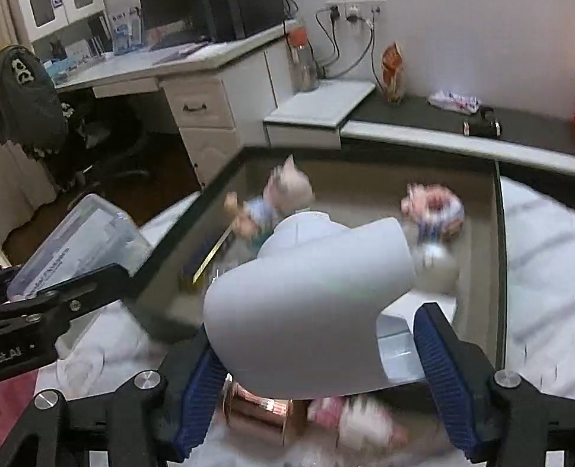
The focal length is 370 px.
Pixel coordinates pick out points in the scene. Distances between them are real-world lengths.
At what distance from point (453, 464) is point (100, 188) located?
2063mm

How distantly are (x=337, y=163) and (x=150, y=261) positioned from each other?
21.0 centimetres

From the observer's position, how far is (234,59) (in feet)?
3.66

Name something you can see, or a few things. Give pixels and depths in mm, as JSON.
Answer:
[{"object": "white wall plug", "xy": [314, 310], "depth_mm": 80}, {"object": "floss box", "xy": [82, 239], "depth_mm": 182}, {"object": "copper spool", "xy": [260, 410], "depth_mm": 196}, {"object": "pink-and-white block toy", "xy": [361, 422], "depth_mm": 177}, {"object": "black box", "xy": [501, 262], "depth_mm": 224}]

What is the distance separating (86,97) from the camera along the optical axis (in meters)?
1.61

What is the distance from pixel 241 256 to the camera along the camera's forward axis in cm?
35.0

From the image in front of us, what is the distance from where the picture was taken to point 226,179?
38.8cm

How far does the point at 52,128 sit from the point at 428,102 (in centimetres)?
159.4

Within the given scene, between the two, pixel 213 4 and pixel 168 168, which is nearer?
pixel 213 4

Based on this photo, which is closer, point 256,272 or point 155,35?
point 256,272

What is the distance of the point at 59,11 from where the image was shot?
5.305ft

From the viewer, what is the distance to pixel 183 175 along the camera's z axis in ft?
6.41

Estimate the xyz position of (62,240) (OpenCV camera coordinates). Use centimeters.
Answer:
(-13.4, 0.6, 18.8)

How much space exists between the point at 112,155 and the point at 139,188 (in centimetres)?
25.2

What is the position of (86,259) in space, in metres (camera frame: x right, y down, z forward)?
(-0.107, 0.015, 0.174)

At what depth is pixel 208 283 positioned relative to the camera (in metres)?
0.34

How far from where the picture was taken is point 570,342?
200 mm

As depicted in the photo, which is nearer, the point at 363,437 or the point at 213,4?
the point at 363,437
